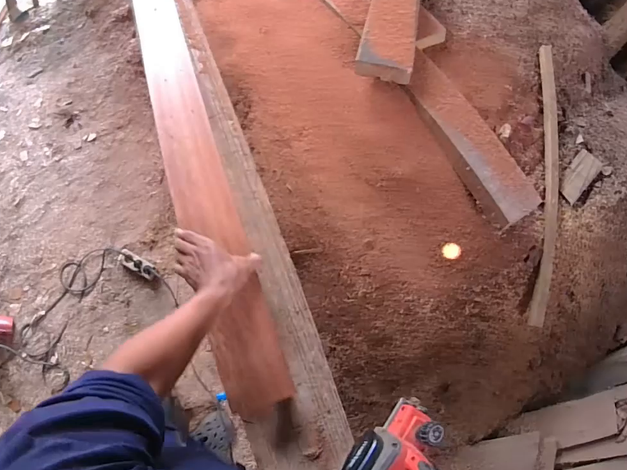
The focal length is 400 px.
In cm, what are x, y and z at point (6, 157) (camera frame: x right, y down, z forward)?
(-141.0, -33.8, 139.5)

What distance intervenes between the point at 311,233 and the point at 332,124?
271 mm

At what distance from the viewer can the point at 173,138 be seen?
0.74 m

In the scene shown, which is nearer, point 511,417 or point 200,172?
point 200,172

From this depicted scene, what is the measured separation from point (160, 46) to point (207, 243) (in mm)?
544

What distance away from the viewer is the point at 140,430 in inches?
9.73

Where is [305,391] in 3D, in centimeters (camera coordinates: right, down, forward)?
(-0.8, 27.9, 66.4)

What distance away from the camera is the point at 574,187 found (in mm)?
935

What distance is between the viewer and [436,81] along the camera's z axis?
2.883 feet

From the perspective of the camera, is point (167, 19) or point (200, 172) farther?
point (167, 19)

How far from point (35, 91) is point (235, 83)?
1359 mm

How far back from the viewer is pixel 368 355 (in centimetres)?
101.1

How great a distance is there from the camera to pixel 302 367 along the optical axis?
2.234 ft

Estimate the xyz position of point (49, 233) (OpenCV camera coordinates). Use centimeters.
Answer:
(-110.8, 1.3, 139.6)

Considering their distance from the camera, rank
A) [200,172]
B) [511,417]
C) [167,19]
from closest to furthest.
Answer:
[200,172]
[167,19]
[511,417]

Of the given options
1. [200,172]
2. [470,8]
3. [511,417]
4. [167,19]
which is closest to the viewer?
[200,172]

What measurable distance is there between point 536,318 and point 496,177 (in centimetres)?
44.1

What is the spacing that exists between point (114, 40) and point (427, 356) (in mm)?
1973

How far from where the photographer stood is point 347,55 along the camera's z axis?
93.8cm

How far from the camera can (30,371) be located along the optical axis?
1.20 m

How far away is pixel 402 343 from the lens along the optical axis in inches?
38.88

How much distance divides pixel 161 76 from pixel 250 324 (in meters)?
0.58
